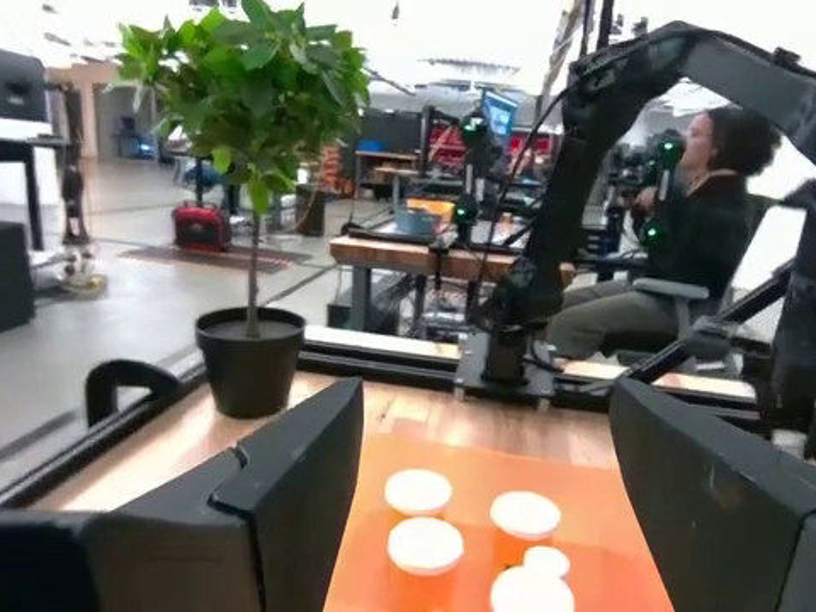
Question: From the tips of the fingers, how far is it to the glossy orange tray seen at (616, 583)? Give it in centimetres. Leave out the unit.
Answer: 38.1

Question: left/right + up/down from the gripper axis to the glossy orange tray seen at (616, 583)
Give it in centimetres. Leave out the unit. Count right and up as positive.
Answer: (11.8, -28.4)

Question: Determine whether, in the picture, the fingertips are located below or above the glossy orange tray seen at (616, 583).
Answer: above

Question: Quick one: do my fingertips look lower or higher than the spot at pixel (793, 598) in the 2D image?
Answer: higher

